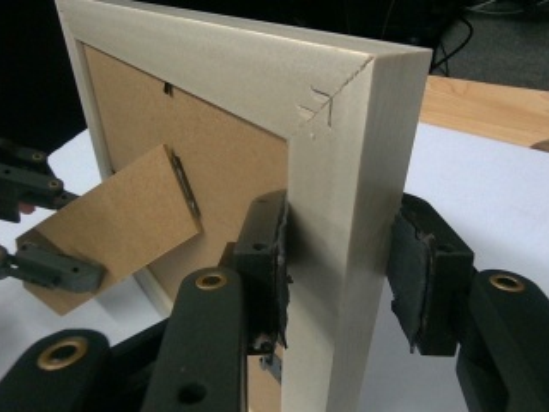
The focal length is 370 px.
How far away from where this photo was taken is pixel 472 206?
25.4 cm

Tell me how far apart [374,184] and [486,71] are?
1.57m

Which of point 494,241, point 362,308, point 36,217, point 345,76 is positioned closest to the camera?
point 345,76

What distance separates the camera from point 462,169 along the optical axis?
280 millimetres

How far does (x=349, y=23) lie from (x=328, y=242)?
58.93 inches

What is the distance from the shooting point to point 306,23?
60.44 inches

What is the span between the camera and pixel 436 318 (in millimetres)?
74

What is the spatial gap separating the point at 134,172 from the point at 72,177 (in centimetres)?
33.9

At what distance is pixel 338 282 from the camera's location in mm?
86

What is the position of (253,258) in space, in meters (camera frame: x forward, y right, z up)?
(0.071, -0.004, -0.010)

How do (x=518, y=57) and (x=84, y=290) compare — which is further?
(x=518, y=57)

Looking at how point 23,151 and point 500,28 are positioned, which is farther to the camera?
point 500,28

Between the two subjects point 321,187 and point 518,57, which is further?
point 518,57

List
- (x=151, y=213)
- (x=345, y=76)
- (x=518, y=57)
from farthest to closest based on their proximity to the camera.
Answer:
(x=518, y=57), (x=151, y=213), (x=345, y=76)

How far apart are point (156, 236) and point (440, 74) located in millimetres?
1520

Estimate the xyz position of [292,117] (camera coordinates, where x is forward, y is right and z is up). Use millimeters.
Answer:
(86, 4, 20)

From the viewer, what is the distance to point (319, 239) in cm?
8.8

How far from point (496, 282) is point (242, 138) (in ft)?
0.26

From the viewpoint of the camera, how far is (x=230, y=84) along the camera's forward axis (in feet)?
0.35

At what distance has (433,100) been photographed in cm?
37.6

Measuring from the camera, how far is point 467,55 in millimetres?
1450

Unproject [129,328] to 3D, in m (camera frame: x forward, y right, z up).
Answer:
(0.286, -0.108, -0.092)

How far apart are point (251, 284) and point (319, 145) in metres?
0.03
